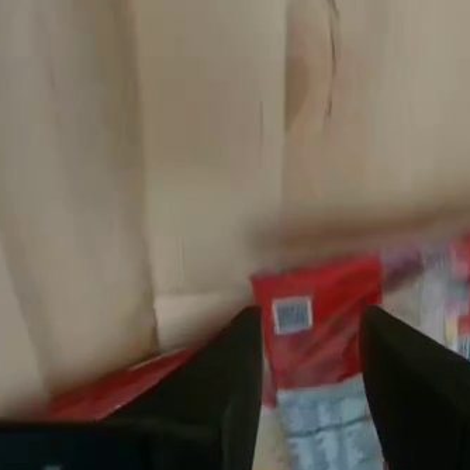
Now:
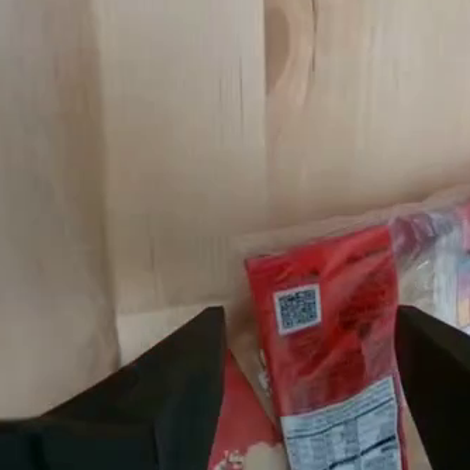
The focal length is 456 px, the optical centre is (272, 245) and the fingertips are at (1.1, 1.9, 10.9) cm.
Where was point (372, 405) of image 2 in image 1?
[355, 391]
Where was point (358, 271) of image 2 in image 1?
[348, 291]
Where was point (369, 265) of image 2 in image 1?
[358, 286]
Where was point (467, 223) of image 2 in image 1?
[459, 256]
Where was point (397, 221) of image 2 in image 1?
[389, 252]
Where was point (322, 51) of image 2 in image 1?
[340, 91]
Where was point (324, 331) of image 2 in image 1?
[315, 333]
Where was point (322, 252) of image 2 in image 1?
[318, 274]
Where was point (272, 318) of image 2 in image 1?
[270, 321]
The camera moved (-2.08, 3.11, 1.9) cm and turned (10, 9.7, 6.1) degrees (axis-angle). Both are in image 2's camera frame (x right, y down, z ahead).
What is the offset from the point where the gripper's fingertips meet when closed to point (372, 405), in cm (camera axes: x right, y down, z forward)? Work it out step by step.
In image 1: (355, 391)
Lens distortion: small
Without the rotation = (355, 391) rotated by (-10, -9.7, -6.1) degrees = (300, 475)
Shift in x = 300 − 372 = -72 px
Pixels from centre = 300 − 272 = 28 px
Depth = (focal length × move right − pixels from centre × move ahead) / shift = (456 × (-2.08) − 28 × 1.9) / (-72) = (-948.48 − 53.2) / (-72) = -1001.68 / (-72) = 13.9 cm
Right of the camera = (x − centre x) × depth / focal length = (372 − 272) × 13.9 / 456 = 3.0 cm
Down from the camera = (y − centre y) × depth / focal length = (405 − 245) × 13.9 / 456 = 4.9 cm
Offset = (right, down, depth) − fingertips = (3.0, 4.9, 13.9) − (1.1, 1.9, 10.9) = (1.9, 3.0, 3.0) cm
Between the fingers? no
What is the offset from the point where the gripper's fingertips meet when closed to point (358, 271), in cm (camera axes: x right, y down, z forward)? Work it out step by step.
In image 1: (348, 291)
Lens distortion: small
Without the rotation = (348, 291) rotated by (-10, -9.7, -6.1) degrees = (280, 368)
Shift in y = 368 − 271 = 97 px
Pixels from centre = 368 − 245 = 123 px
Depth = (focal length × move down − pixels from centre × move ahead) / shift = (456 × 3.11 − 123 × 1.9) / 97 = (1418.16 − 233.7) / 97 = 1184.46 / 97 = 12.2 cm
Right of the camera = (x − centre x) × depth / focal length = (358 − 272) × 12.2 / 456 = 2.3 cm
Down from the camera = (y − centre y) × depth / focal length = (271 − 245) × 12.2 / 456 = 0.7 cm
Offset = (right, down, depth) − fingertips = (2.3, 0.7, 12.2) − (1.1, 1.9, 10.9) = (1.2, -1.2, 1.3) cm
Between the fingers? no
